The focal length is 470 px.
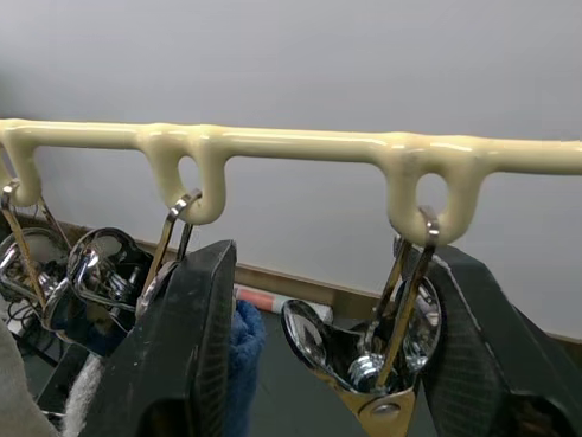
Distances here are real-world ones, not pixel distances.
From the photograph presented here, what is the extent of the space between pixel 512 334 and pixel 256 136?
5.6cm

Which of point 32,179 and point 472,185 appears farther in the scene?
point 32,179

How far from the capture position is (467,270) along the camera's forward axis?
0.079 m

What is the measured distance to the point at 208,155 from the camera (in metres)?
0.090

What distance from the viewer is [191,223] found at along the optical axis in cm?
10.2

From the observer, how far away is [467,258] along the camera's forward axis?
0.082m

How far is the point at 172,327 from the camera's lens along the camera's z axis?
2.67 inches

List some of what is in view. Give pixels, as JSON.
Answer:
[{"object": "bare metal clip", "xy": [371, 365]}]

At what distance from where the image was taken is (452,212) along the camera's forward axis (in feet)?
0.274

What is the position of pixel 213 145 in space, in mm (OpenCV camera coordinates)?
(-15, -15, 90)

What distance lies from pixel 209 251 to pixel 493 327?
50 millimetres

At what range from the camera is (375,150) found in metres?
0.078

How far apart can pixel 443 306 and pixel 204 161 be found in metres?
0.052

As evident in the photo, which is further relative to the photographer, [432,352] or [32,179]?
[32,179]

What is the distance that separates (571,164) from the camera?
81mm

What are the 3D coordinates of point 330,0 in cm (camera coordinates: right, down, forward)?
(6.2, -34.5, 71.9)
